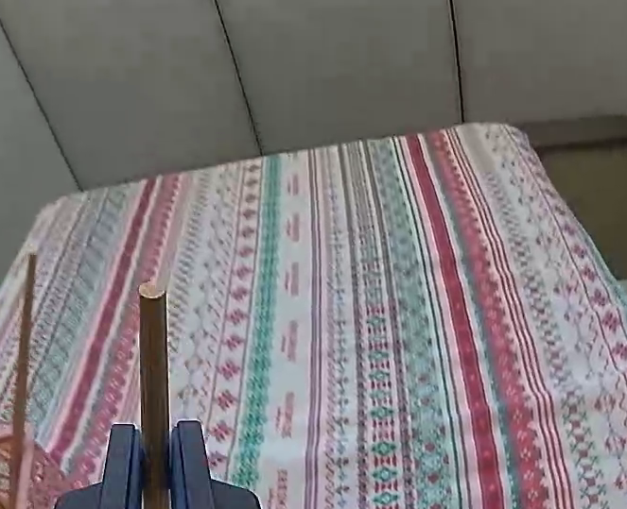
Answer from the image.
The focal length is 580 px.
Query: Which is at a greater distance from the camera, point 483,136 or the patterned tablecloth at 440,384?
Result: I'd go with point 483,136.
Query: Ranking point 125,113 and point 524,429 by distance from the camera, which comes out farther?
Result: Point 125,113 is further.
Query: What's the camera depth reading for point 333,13?
Result: About 959 mm from the camera.
Query: For this image, determine the depth of point 319,21.
Result: Maybe 968 mm.
Query: Is point 246,370 farther from the camera than point 59,79, or is it the other way around?
Result: Point 59,79 is further away.
Query: If I drew a straight line from the patterned tablecloth at 440,384 to point 333,13, how long would it be?
Result: Just about 747 mm.
Query: Any idea how far point 483,136 is from point 246,370?
Result: Straight line: 385 mm.
